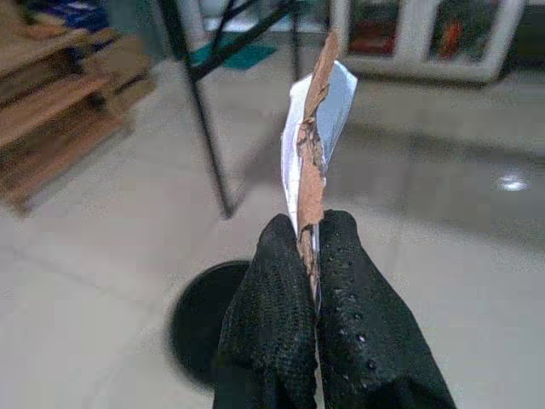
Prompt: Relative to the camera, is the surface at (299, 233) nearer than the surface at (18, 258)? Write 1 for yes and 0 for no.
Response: 1

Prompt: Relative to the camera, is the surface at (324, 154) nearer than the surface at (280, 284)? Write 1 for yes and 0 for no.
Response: 0

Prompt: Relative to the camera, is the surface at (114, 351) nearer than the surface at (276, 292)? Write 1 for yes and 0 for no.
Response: 0

